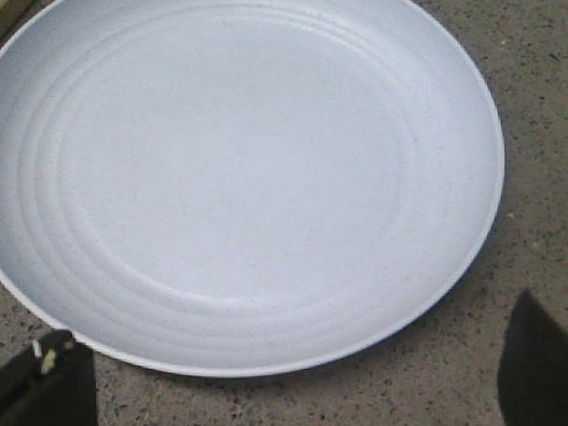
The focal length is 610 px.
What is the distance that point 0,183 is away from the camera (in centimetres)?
25.4

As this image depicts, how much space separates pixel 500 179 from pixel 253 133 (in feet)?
0.373

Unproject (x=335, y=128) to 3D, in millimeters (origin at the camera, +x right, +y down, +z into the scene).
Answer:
(25, -41, 295)

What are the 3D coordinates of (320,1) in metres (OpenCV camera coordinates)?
(0.019, -0.111, 0.322)

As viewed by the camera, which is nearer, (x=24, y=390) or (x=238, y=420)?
(x=24, y=390)

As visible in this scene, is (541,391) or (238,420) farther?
(238,420)

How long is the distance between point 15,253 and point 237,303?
0.087m

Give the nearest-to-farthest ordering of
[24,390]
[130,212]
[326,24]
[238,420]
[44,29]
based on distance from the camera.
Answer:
[24,390]
[238,420]
[130,212]
[44,29]
[326,24]

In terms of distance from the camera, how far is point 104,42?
12.11 inches

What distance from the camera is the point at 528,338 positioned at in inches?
4.09

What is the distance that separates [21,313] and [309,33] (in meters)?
0.195

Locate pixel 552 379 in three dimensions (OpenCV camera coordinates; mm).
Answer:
(41, 26, 96)

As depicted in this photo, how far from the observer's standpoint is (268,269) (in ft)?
0.829

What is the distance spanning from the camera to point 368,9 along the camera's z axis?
1.029 ft

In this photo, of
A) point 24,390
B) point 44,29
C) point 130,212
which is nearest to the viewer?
point 24,390

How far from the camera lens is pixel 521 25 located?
34.6 centimetres

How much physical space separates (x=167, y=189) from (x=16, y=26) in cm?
13.9

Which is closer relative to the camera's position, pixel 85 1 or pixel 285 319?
pixel 285 319

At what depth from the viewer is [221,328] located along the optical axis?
0.234m

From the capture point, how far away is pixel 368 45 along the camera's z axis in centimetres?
31.4

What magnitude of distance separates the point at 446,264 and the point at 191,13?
189 mm

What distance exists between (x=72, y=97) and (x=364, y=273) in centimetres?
16.1

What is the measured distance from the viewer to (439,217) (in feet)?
0.847
